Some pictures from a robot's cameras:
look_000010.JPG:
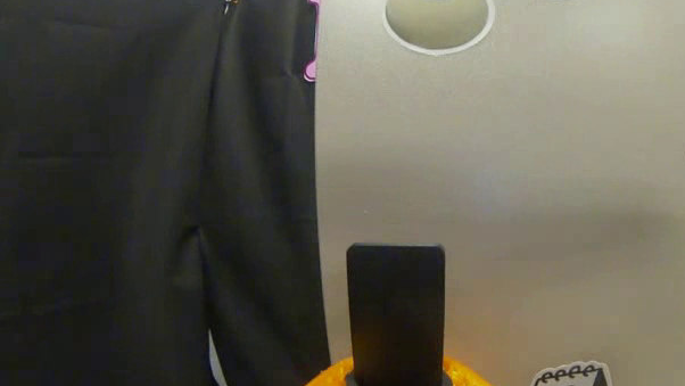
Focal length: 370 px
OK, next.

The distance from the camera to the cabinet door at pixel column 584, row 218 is twelve centimetres.
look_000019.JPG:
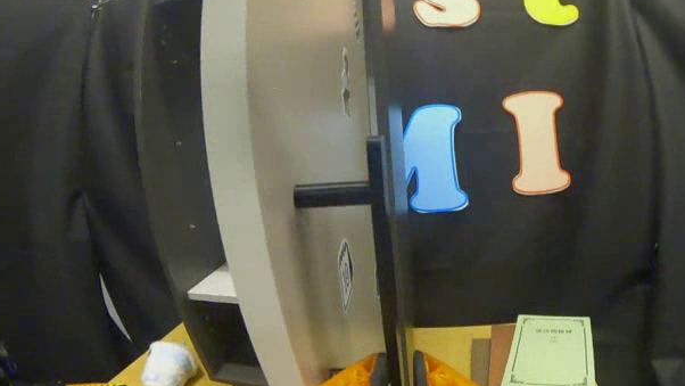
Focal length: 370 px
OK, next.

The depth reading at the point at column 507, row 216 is eighty-seven centimetres.
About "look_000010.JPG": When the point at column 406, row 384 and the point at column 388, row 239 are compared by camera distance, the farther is the point at column 388, row 239.
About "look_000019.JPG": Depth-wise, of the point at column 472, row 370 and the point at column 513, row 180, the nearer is the point at column 472, row 370.
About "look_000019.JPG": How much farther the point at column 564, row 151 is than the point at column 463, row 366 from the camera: fifteen centimetres.
